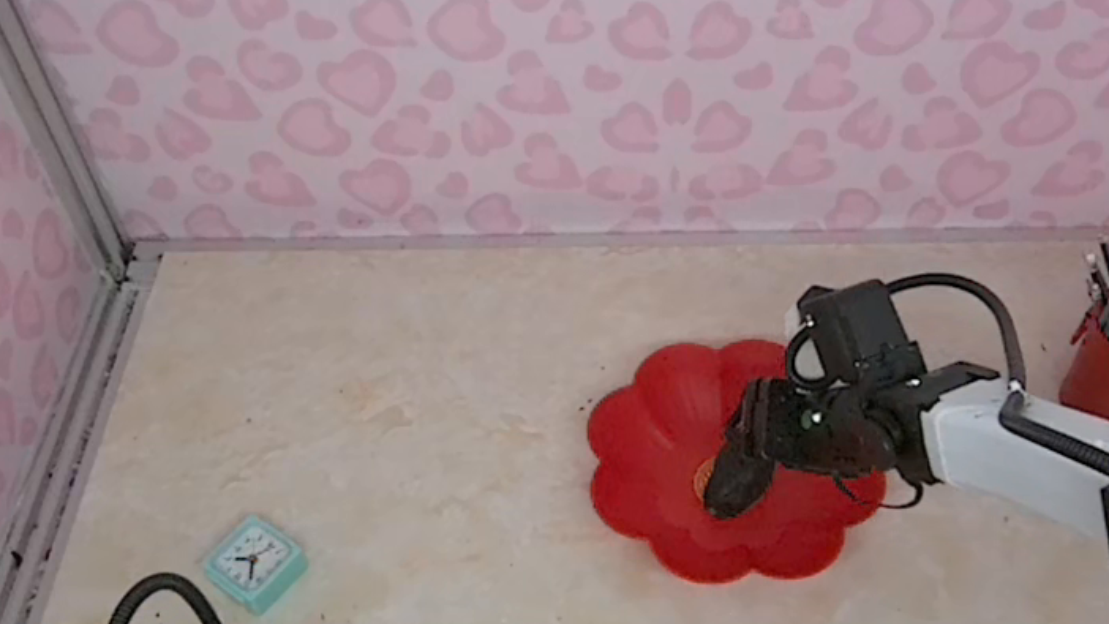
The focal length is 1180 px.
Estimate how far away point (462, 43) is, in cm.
109.0
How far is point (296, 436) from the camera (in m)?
1.087
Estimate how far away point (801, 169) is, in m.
1.210
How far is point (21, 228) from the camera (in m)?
1.116
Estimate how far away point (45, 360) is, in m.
1.158
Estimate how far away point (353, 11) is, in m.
1.067
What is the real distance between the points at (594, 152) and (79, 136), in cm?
50.4
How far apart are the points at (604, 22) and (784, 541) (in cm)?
49.0
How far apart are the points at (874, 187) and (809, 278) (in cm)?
12.4
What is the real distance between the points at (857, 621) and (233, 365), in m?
0.629
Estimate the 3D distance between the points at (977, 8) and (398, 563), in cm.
71.0
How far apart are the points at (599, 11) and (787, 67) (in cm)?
18.6
